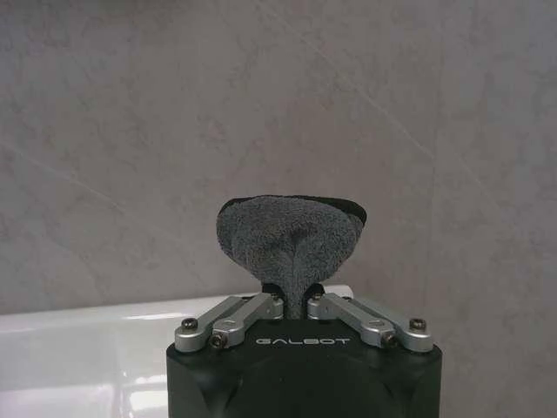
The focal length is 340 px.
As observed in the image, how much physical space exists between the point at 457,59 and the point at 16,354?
1.512 ft

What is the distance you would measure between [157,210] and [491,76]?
299 millimetres

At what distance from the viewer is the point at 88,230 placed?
301 mm

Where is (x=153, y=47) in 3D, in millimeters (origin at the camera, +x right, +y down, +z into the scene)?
(-91, -124, 255)

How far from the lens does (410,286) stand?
33.3 centimetres

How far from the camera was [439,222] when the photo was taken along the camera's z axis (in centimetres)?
31.1

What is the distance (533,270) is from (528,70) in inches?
7.42

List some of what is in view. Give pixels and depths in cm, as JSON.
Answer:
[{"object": "towel", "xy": [290, 235], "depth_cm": 17.6}]

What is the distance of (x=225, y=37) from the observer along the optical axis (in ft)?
0.838

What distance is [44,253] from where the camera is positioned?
30.7cm

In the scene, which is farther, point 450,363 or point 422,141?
point 450,363

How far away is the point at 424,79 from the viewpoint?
270mm

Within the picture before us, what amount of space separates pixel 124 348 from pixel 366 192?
0.856 feet

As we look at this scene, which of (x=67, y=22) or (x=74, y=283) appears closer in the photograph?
(x=67, y=22)

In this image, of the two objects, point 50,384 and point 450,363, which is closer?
point 50,384

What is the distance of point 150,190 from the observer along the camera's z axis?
0.957 ft

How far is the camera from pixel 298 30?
256 mm

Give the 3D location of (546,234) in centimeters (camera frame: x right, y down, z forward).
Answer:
(25.8, 2.3, 31.8)
